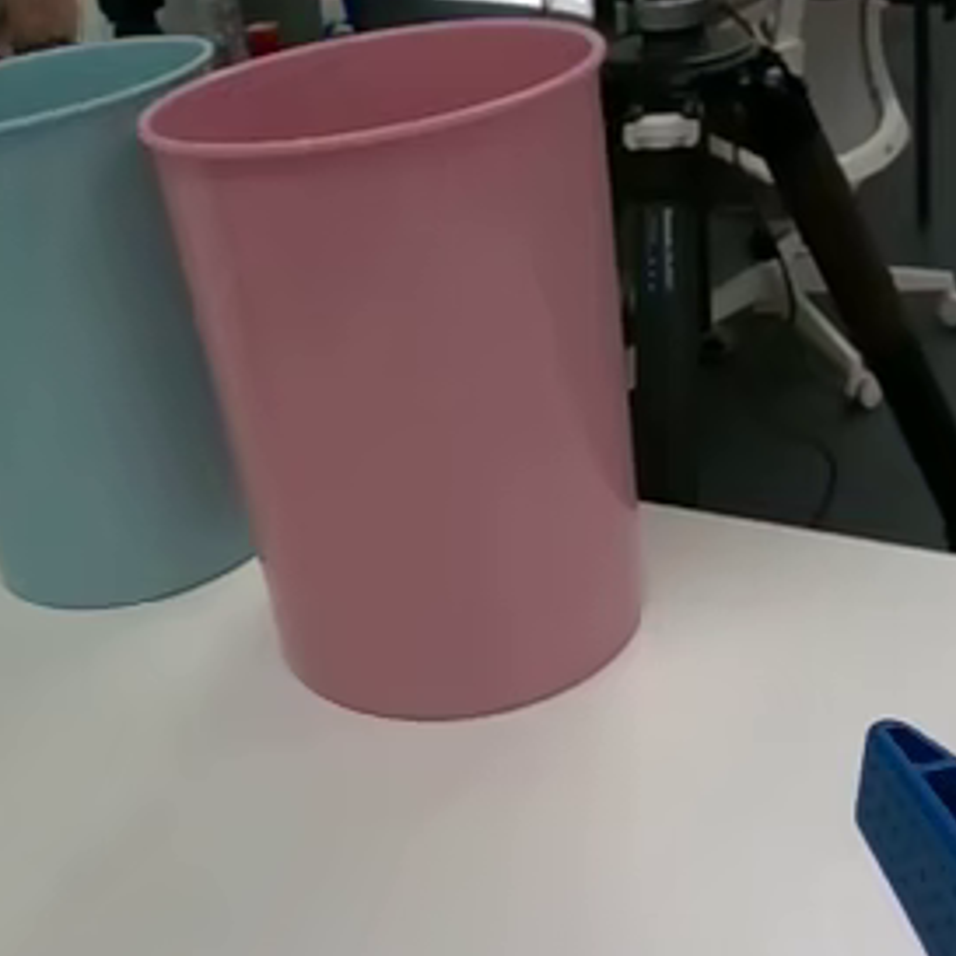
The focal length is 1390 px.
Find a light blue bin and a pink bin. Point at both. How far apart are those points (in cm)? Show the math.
Light blue bin: pixel (29, 250), depth ≈ 54.3 cm
Pink bin: pixel (411, 302), depth ≈ 43.5 cm
Offset across the image ≈ 14.8 cm
Depth offset = 54.3 - 43.5 = 10.8 cm
Distance = √(offset across the image² + depth offset²) = √(14.8² + 10.8²) = 18.3 cm
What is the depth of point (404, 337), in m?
0.440
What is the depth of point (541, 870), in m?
0.425
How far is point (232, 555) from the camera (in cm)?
62.6
